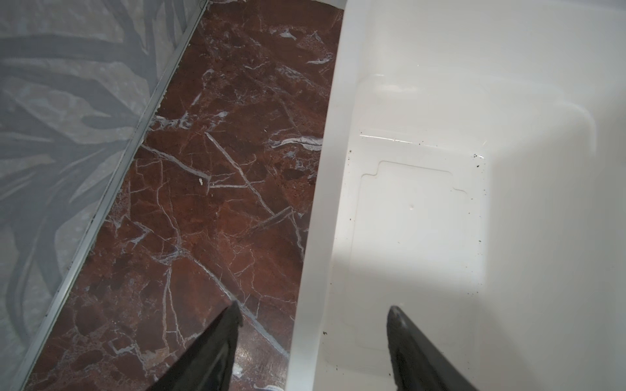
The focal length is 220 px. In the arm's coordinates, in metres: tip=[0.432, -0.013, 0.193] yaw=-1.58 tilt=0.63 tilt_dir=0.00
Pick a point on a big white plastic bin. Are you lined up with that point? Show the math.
Big white plastic bin: at (468, 220)
Spot straight below the gripper: (310, 311)
Error right in the picture ≈ 0.197 m
Error up in the picture ≈ 0.049 m
Picture right, in the arm's axes = (cos(yaw), sin(yaw)) = (cos(-1.58), sin(-1.58)) = (-0.009, -1.000)
Picture up, in the arm's axes = (-sin(yaw), cos(yaw)) = (1.000, -0.009)
Move = error right × picture right + error up × picture up = 0.197 × (-0.009, -1.000) + 0.049 × (1.000, -0.009) = (0.047, -0.197) m
Target = tip + move = (0.432, -0.013) + (0.047, -0.197) = (0.479, -0.210) m
Length of the move = √(0.047² + (-0.197)²) = 0.203 m
Lined up (within 0.02 m)? 0.203 ≥ 0.02, so no
